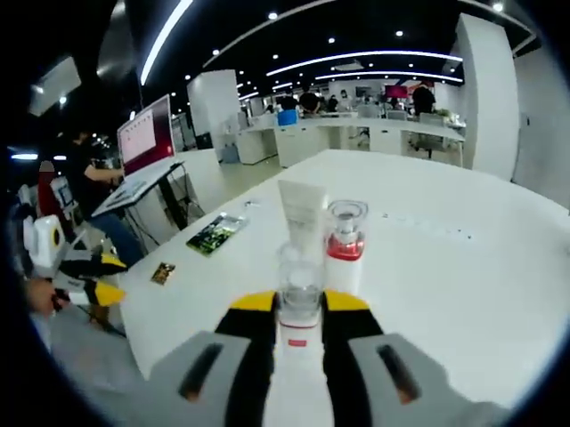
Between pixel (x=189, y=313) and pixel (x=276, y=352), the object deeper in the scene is pixel (x=189, y=313).
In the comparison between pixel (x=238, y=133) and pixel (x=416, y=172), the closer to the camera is pixel (x=416, y=172).
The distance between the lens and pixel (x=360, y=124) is two hundred twenty-six centimetres.
